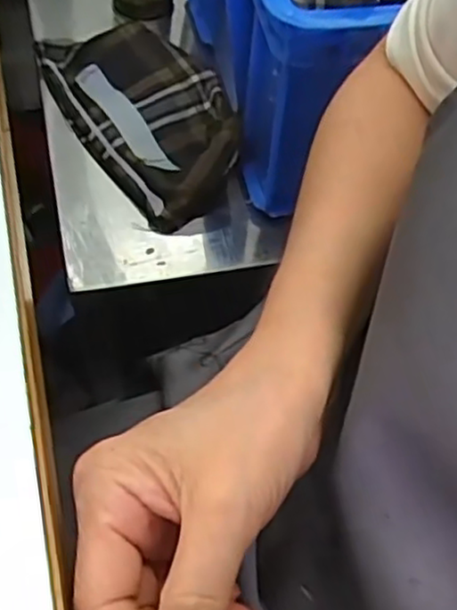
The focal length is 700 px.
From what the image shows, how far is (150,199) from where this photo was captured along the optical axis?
600 mm

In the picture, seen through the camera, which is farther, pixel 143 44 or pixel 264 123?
pixel 143 44

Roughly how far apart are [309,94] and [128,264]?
0.198 m

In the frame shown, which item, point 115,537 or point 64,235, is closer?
point 115,537

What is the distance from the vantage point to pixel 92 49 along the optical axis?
0.683m

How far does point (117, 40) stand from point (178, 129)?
0.127m

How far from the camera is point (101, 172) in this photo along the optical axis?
62.7 centimetres

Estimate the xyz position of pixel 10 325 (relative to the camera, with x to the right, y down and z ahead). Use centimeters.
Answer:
(-7.5, 0.7, 24.4)

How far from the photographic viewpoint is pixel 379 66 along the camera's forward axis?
1.121 ft

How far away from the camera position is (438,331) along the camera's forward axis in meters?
0.188

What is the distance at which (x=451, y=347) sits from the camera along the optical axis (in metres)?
0.184

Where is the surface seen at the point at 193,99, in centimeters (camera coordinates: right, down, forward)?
(-3.2, -19.1, 65.1)

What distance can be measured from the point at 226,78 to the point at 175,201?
252mm

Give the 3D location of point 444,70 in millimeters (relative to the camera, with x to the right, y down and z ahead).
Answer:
(94, -102, 301)

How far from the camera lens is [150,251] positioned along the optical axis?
0.589 meters

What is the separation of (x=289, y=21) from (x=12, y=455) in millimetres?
334

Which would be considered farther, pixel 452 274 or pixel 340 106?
pixel 340 106

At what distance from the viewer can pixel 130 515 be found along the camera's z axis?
209 millimetres

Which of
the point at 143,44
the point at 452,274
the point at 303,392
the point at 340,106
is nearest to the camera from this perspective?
the point at 452,274

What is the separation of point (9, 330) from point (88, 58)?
0.503 meters

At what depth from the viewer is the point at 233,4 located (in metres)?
0.549

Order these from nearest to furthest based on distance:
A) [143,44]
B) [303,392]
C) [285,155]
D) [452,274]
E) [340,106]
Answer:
[452,274] → [303,392] → [340,106] → [285,155] → [143,44]

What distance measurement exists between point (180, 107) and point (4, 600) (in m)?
0.519
